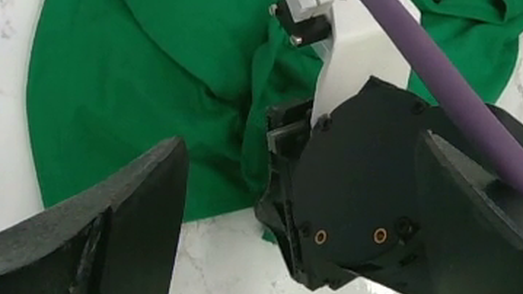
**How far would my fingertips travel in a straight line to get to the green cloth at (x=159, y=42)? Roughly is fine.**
25 centimetres

